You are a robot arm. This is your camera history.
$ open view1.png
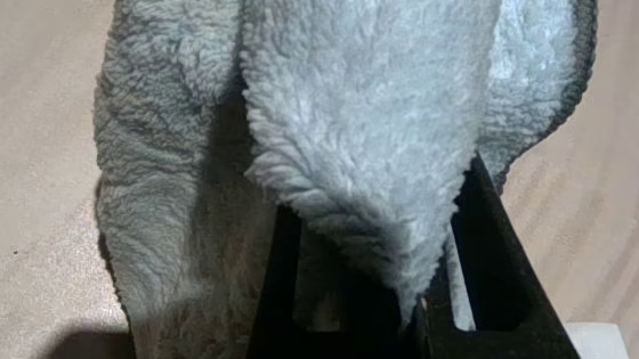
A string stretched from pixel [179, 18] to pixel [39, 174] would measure 137 millimetres.
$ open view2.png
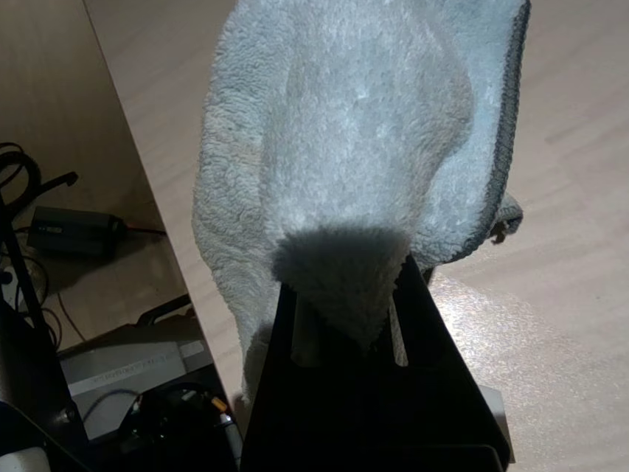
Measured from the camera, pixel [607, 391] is 218 millimetres away.
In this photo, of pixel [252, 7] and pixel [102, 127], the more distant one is pixel [102, 127].
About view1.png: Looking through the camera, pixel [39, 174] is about 233 millimetres away.
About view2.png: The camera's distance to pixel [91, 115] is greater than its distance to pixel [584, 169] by 1036 millimetres.
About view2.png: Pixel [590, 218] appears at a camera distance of 238 millimetres.
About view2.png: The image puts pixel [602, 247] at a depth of 234 millimetres.
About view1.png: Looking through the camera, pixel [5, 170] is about 231 millimetres away.
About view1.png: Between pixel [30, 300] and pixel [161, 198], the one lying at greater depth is pixel [30, 300].
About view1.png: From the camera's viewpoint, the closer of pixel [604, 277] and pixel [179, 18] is pixel [179, 18].
